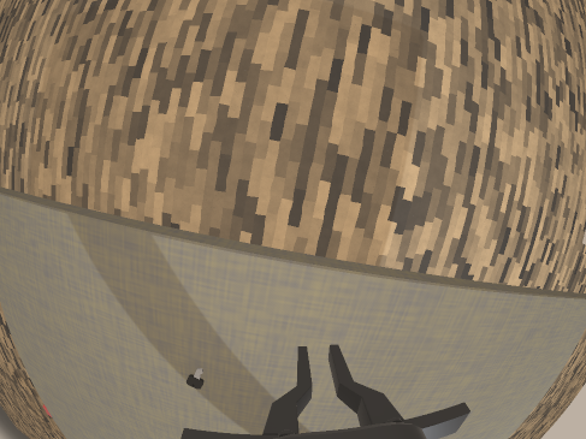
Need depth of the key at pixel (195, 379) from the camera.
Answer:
Roughly 26.0 centimetres.
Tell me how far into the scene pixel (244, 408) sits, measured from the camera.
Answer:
Roughly 27.6 centimetres.
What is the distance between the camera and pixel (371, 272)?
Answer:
Roughly 24.3 centimetres.
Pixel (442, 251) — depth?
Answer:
Roughly 99.9 centimetres.
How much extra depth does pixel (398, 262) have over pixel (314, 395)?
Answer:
Roughly 73.5 centimetres.
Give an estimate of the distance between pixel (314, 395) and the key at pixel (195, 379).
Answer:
Roughly 14.6 centimetres.
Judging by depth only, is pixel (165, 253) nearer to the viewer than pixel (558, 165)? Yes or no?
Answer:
Yes.
